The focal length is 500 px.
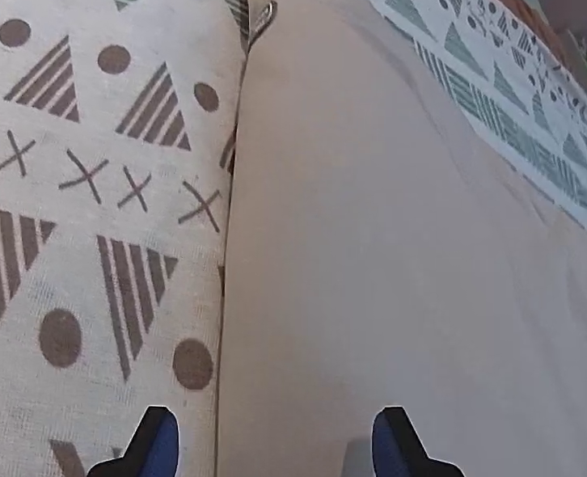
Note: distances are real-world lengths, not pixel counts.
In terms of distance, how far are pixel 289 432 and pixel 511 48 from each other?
625mm

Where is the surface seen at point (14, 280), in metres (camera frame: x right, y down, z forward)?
(-0.084, 0.011, 0.134)

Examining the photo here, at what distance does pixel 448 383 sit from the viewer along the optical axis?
6.54 inches

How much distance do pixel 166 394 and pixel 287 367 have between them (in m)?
0.042

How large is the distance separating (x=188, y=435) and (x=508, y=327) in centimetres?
14.6

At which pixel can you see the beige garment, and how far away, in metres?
[396,228], 0.183 metres

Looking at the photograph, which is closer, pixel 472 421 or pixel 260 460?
pixel 260 460

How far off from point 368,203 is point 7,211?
0.124 m

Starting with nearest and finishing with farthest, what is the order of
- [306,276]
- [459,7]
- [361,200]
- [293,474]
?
1. [293,474]
2. [306,276]
3. [361,200]
4. [459,7]

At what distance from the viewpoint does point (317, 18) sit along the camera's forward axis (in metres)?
0.216

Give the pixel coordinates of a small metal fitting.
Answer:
[265,17]

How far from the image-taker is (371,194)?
7.13 inches

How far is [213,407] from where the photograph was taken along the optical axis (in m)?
0.158

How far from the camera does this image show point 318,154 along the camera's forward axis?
0.176 m

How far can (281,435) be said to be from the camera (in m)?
0.131

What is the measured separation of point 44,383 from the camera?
0.415ft

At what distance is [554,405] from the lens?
208mm

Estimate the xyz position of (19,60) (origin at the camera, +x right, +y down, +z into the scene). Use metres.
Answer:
(-0.107, -0.074, 0.168)

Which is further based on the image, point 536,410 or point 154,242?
point 536,410
